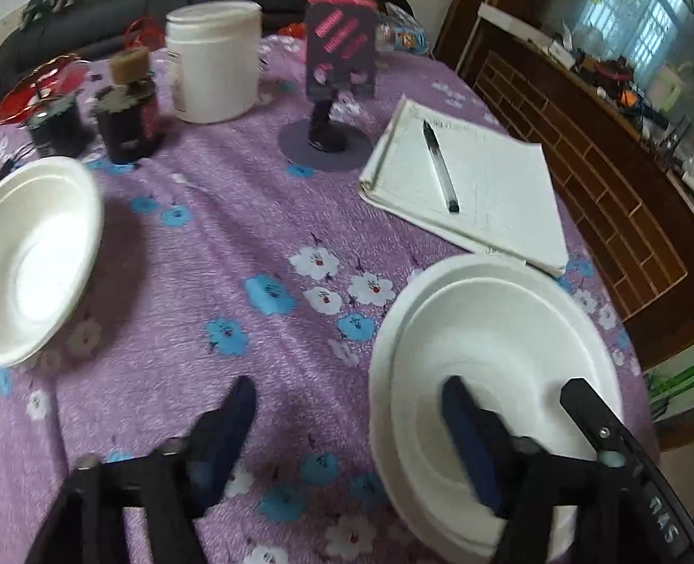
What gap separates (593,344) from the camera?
0.471 feet

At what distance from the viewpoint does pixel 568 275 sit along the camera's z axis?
0.228m

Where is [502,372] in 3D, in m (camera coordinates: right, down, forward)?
(0.094, 0.054, 0.173)

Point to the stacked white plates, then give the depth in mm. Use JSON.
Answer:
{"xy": [495, 340], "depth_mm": 174}

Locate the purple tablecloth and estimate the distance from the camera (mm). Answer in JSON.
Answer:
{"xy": [245, 234], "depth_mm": 194}

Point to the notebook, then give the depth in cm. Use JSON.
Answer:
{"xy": [476, 188], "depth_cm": 25.0}

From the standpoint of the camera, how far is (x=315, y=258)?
195 mm

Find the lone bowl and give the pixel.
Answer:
[25,262]

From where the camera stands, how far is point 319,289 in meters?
0.184

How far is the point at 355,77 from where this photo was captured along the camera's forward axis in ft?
0.693

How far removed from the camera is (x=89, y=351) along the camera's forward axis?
0.444 feet

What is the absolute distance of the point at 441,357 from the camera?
16.8 cm

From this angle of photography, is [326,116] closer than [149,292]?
No

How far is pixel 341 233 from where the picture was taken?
209 millimetres

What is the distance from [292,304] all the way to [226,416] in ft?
0.311

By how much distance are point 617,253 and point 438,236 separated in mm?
717

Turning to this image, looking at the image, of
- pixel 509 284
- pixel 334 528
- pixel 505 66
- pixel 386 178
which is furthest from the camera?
pixel 505 66

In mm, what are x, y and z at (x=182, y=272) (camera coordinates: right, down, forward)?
(-97, -6, 172)

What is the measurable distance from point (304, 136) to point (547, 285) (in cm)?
22.4

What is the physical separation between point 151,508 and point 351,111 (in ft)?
1.104
